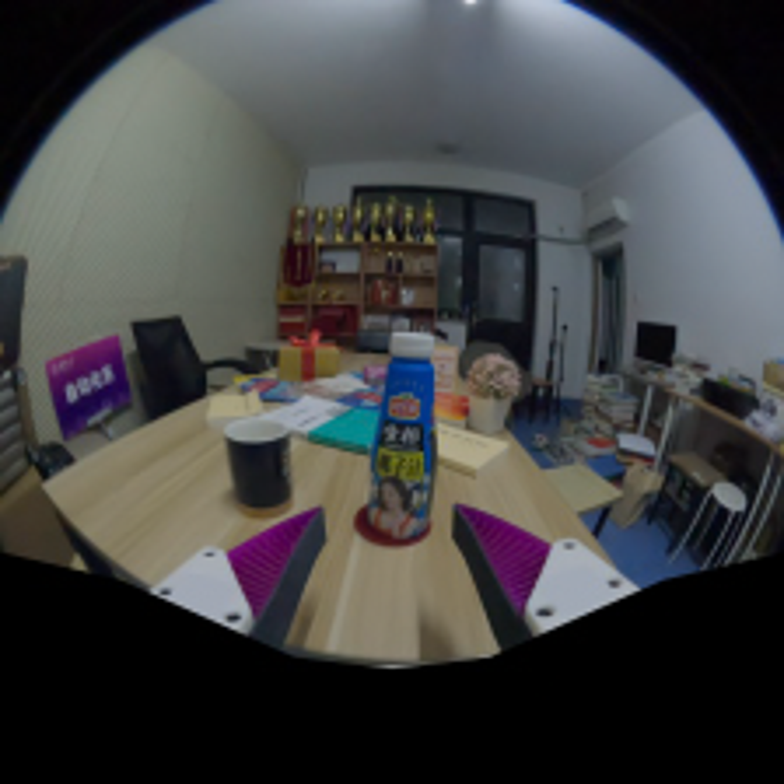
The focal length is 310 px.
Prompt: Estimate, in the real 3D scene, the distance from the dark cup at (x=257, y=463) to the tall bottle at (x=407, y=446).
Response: 0.166 m

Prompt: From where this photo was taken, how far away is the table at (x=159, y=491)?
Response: 0.315 m

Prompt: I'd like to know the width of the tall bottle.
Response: 0.058 m

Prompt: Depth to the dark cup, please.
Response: 0.306 m

